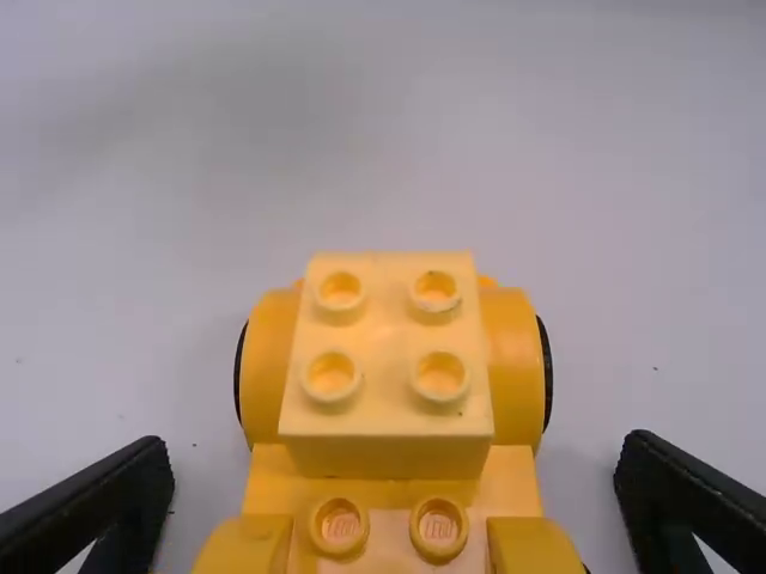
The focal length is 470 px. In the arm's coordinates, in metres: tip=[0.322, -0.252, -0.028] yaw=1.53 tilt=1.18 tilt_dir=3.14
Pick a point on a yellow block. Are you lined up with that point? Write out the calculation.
Yellow block: at (506, 490)
Spot straight below the gripper: (395, 460)
Offset right in the picture ≈ 0.020 m
Offset up in the picture ≈ -0.010 m
Picture right, in the arm's axes = (cos(yaw), sin(yaw)) = (cos(1.53), sin(1.53)) = (0.041, 0.999)
Picture up, in the arm's axes = (-sin(yaw), cos(yaw)) = (-0.999, 0.041)
Move = offset right * picture right + offset up * picture up = 0.020 * (0.041, 0.999) + (-0.010) * (-0.999, 0.041) = (0.011, 0.020) m
Target = tip + move = (0.322, -0.252) + (0.011, 0.020) = (0.333, -0.232) m
Length of the move = sqrt(0.011^2 + 0.020^2) = 0.023 m
Lined up (within 0.02 m)? 0.023 >= 0.02, so no
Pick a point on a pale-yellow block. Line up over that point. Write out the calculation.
Pale-yellow block: at (395, 405)
Spot straight below the gripper: (395, 460)
Offset right in the picture ≈ 0.003 m
Offset up in the picture ≈ -0.004 m
Picture right, in the arm's axes = (cos(yaw), sin(yaw)) = (cos(1.53), sin(1.53)) = (0.041, 0.999)
Picture up, in the arm's axes = (-sin(yaw), cos(yaw)) = (-0.999, 0.041)
Move = offset right * picture right + offset up * picture up = 0.003 * (0.041, 0.999) + (-0.004) * (-0.999, 0.041) = (0.004, 0.003) m
Target = tip + move = (0.322, -0.252) + (0.004, 0.003) = (0.326, -0.249) m
Length of the move = sqrt(0.004^2 + 0.003^2) = 0.005 m
Lined up before the move (within 0.02 m)? 0.005 < 0.02, so yes
